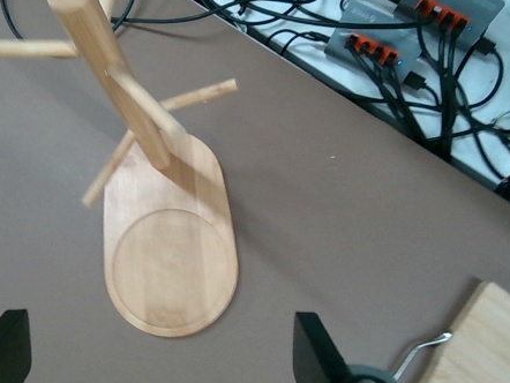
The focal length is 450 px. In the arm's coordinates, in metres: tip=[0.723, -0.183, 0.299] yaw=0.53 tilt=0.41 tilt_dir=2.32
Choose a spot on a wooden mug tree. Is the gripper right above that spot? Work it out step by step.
Wooden mug tree: at (169, 234)
Spot straight below the gripper: (207, 319)
Gap right in the image ~ -0.038 m
Gap up in the image ~ 0.085 m
Image right, in the arm's axes = (cos(yaw), sin(yaw)) = (cos(0.53), sin(0.53)) = (0.863, 0.506)
Image up, in the arm's axes = (-sin(yaw), cos(yaw)) = (-0.506, 0.863)
Move = gap right * image right + gap up * image up = -0.038 * (0.863, 0.506) + 0.085 * (-0.506, 0.863) = (-0.076, 0.054) m
New position = tip + move = (0.723, -0.183) + (-0.076, 0.054) = (0.647, -0.129) m
Length of the move = sqrt((-0.076)**2 + 0.054**2) = 0.093 m
Lined up (within 0.02 m)? 0.093 >= 0.02, so no
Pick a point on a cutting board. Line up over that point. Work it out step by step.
Cutting board: at (497, 358)
Spot straight below the gripper: (207, 319)
Gap right in the image ~ 0.260 m
Gap up in the image ~ -0.037 m
Image right, in the arm's axes = (cos(yaw), sin(yaw)) = (cos(0.53), sin(0.53)) = (0.863, 0.506)
Image up, in the arm's axes = (-sin(yaw), cos(yaw)) = (-0.506, 0.863)
Move = gap right * image right + gap up * image up = 0.260 * (0.863, 0.506) + (-0.037) * (-0.506, 0.863) = (0.243, 0.100) m
New position = tip + move = (0.723, -0.183) + (0.243, 0.100) = (0.966, -0.083) m
Length of the move = sqrt(0.243**2 + 0.100**2) = 0.263 m
Lined up already (within 0.02 m)? 0.263 >= 0.02, so no
